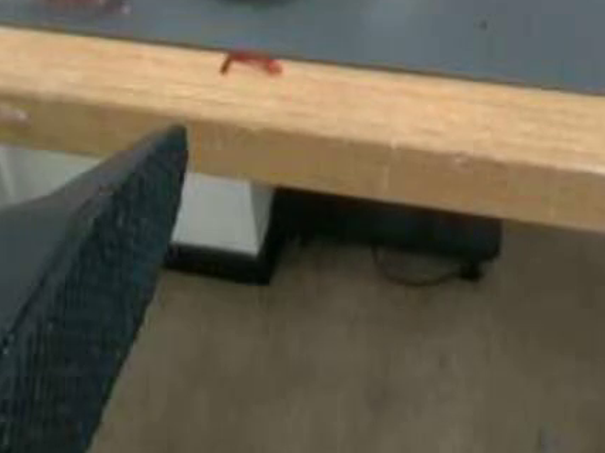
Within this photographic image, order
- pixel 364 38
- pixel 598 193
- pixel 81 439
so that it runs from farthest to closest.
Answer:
pixel 364 38
pixel 598 193
pixel 81 439

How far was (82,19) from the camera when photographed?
31.3 cm

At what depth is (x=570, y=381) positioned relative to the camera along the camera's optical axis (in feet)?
3.535

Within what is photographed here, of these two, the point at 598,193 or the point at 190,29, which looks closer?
the point at 598,193

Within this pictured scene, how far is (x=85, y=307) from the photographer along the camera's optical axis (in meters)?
0.091

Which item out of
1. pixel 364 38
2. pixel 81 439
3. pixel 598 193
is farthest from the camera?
pixel 364 38

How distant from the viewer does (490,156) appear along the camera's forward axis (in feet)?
0.750

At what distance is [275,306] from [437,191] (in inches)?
39.39

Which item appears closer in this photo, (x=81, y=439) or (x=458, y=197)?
(x=81, y=439)

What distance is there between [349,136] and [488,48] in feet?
0.238

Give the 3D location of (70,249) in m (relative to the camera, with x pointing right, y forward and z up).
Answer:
(-0.028, 0.089, -0.002)

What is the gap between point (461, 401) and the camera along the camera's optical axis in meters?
1.077

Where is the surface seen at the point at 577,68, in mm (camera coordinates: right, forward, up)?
(109, 257, 46)

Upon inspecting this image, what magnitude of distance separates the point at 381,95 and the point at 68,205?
0.178m

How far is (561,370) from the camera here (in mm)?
1091

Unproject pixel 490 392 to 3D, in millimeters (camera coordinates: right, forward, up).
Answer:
(299, 1078, -198)

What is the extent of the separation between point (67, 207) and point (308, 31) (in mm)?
208

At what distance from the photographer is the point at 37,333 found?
0.267ft

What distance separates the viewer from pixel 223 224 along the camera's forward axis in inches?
48.09

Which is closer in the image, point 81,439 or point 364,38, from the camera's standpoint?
point 81,439

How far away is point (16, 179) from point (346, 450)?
68.1cm

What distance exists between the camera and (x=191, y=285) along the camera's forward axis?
1273 millimetres

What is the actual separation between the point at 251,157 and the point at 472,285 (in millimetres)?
1020
